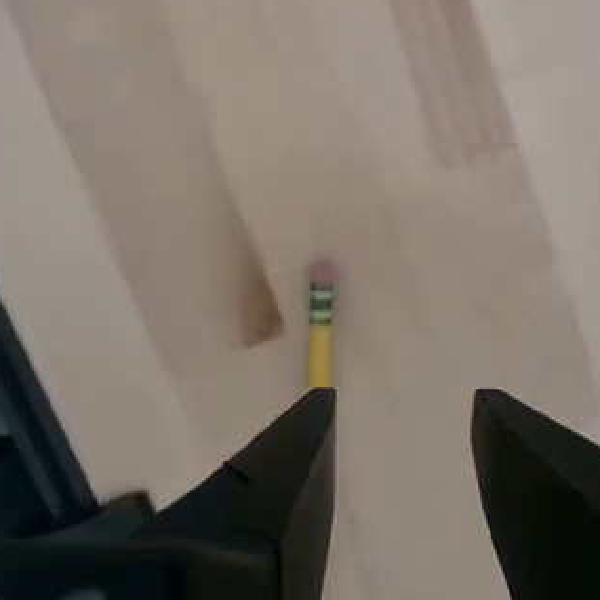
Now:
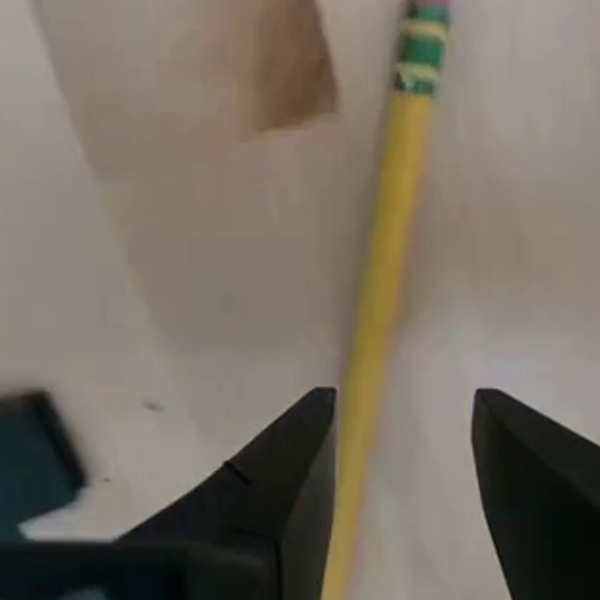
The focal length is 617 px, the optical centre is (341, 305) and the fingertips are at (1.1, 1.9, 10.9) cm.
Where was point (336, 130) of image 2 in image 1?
[284, 344]
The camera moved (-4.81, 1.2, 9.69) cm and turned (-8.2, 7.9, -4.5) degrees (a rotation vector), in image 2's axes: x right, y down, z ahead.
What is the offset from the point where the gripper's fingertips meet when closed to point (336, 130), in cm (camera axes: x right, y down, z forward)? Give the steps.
Match in image 1: (284, 344)
Lens distortion: small
Corrected for the turn = (284, 344) rotated by (8.2, -7.9, 4.5) degrees = (197, 247)
Parallax in x = 197 - 336 = -139 px
Pixels from centre = 197 - 341 = -144 px
Depth = (focal length * move right - pixels from centre * move ahead) / parallax = (617 * (-4.81) - (-144) * 9.69) / (-139) = (-2967.77 - (-1395.36)) / (-139) = -1572.41 / (-139) = 11.3 cm
Right of the camera = (x - centre x) * depth / focal length = (336 - 341) * 11.3 / 617 = -0.1 cm
Down from the camera = (y - centre y) * depth / focal length = (130 - 305) * 11.3 / 617 = -3.2 cm
From the fingertips = (right, down, depth) - fingertips = (-0.1, -3.2, 11.3) - (1.1, 1.9, 10.9) = (-1.2, -5.1, 0.4) cm
If I closed now, would that point be between the fingertips? no
